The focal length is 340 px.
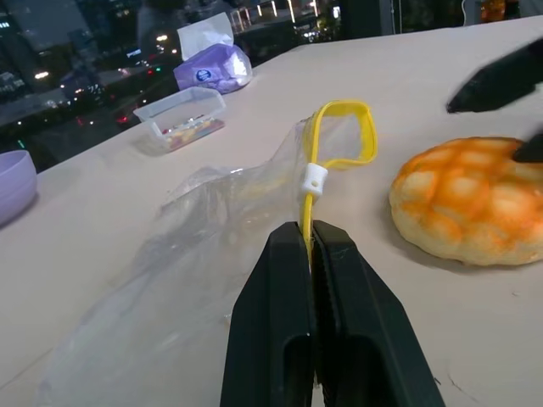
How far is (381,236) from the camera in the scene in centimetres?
19.6

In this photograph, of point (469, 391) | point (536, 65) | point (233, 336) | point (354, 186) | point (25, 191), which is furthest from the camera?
point (25, 191)

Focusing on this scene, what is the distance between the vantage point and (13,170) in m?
0.350

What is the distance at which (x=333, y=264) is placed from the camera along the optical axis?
70 millimetres

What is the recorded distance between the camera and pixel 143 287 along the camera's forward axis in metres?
0.198

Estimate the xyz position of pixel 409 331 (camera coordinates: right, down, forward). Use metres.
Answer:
(0.025, 0.023, 0.061)

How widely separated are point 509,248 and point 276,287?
13.6cm

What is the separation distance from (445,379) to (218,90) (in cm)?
56.7

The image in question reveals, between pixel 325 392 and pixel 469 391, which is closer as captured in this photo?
pixel 325 392

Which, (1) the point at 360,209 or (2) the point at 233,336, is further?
(1) the point at 360,209

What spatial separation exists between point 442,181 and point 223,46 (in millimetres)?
525

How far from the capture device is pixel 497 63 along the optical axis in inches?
6.96

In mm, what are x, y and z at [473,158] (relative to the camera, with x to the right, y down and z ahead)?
(106, -26, 173)

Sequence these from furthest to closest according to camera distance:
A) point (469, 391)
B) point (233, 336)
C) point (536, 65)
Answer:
point (536, 65), point (469, 391), point (233, 336)

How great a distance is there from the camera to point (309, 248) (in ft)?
0.270

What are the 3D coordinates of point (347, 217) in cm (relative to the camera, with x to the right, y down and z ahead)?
(5.0, 0.7, 21.6)

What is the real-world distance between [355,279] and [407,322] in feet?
0.040

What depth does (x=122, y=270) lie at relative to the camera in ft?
0.739

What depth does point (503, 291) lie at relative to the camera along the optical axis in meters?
0.150

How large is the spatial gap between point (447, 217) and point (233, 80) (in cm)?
51.1

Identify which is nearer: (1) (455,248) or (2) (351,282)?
(2) (351,282)

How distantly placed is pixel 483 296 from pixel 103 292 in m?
0.211

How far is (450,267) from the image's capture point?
6.58 inches
